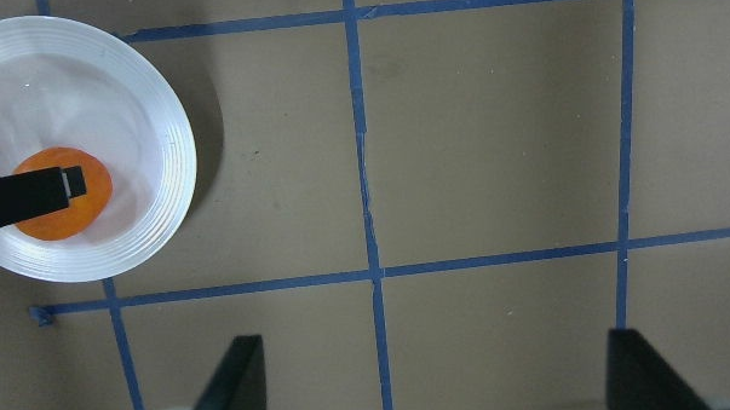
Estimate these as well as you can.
Q: Is the orange left or right of the robot hand?
A: left
Q: How far left/right must the TCP travel to sit in line with the round plate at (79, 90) (mm)?
A: 266 to the left
Q: Is the orange still farther away than 500 mm along the line the tool tip is pointing?
A: No
Q: In the image, to point at the round plate, up or down for the end effector?
A: up
